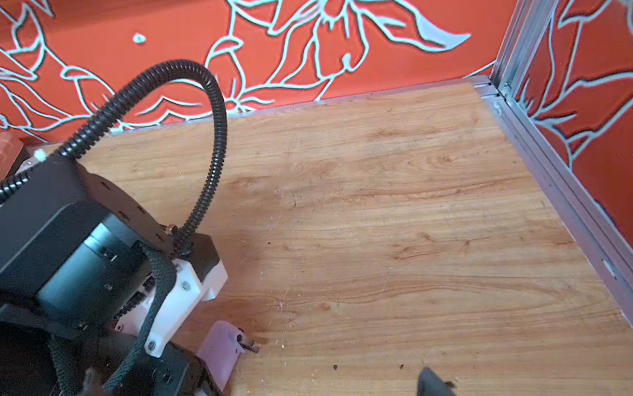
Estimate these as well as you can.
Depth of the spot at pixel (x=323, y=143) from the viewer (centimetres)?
Around 51.1 centimetres.
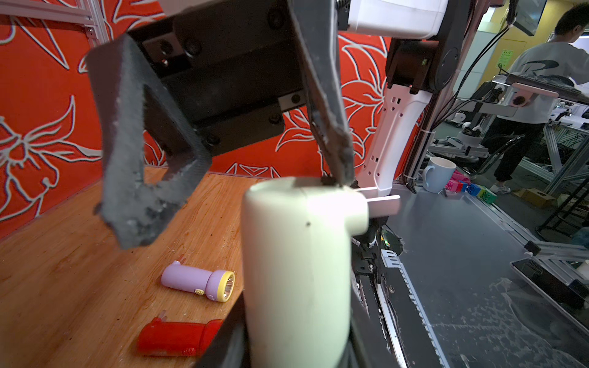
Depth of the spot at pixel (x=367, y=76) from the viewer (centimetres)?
Around 64.8 centimetres.
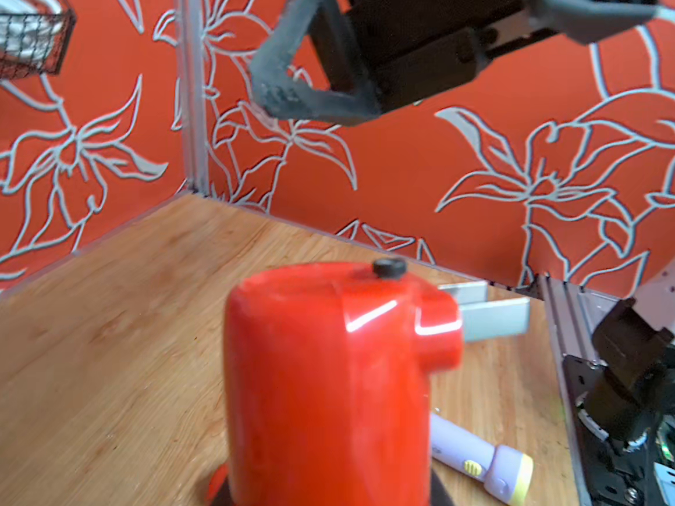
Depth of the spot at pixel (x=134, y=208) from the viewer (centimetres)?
Around 72.6 centimetres.
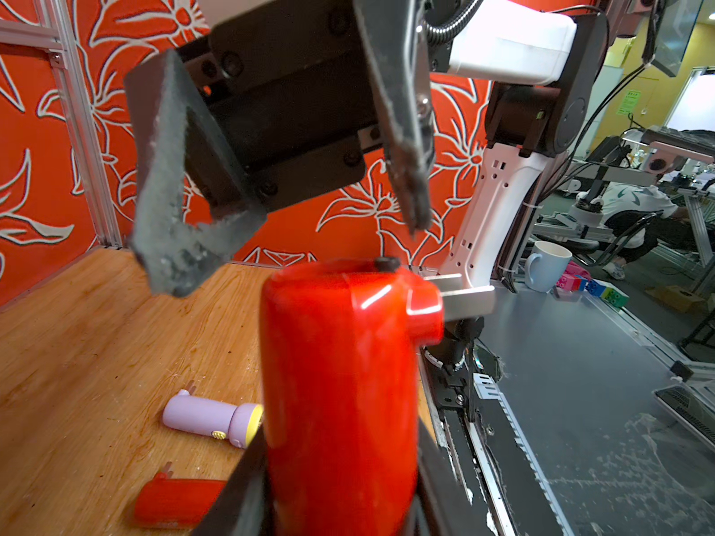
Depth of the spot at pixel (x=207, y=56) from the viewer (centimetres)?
Around 9.2 centimetres.
